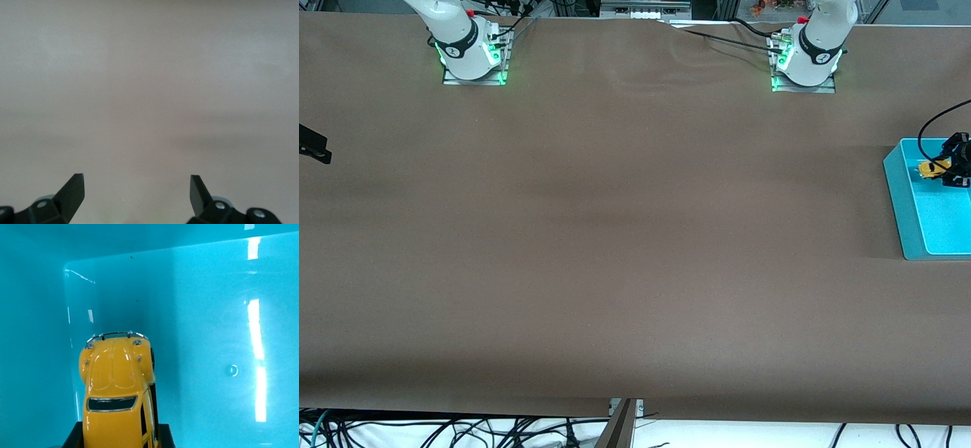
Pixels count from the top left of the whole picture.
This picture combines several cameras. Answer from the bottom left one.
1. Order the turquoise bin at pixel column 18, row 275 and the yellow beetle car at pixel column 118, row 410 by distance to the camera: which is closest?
the yellow beetle car
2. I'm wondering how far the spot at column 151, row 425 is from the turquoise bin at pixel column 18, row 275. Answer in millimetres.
142 mm
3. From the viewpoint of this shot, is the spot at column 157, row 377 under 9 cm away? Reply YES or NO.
NO
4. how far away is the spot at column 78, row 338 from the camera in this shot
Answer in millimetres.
230 mm
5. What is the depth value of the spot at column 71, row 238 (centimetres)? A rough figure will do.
18 cm
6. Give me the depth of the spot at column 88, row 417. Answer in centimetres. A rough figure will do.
13 cm
